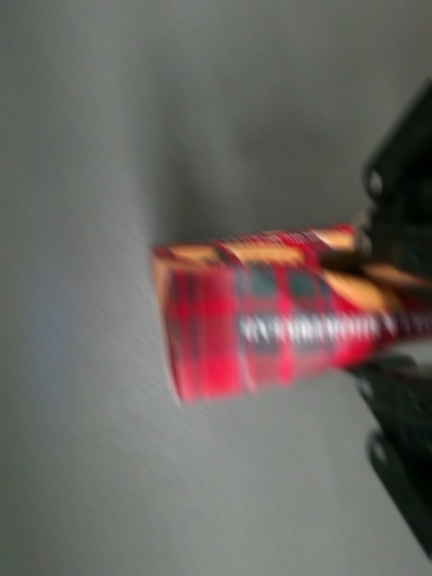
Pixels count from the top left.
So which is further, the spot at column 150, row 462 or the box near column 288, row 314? It would be the spot at column 150, row 462.
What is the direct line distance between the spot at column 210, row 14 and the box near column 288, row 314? Estimated: 19.2 cm.
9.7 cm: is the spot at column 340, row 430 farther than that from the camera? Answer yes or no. yes
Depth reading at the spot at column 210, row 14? Around 20.2 cm.
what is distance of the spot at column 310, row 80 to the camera 21.4 cm or so.
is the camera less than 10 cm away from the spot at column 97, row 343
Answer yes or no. no
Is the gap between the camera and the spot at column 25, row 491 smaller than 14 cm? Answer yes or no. no
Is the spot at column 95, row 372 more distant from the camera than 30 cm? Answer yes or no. no
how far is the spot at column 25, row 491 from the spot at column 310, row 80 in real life The distance is about 29.2 cm.
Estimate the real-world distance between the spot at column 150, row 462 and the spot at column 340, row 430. Just about 12.1 cm.
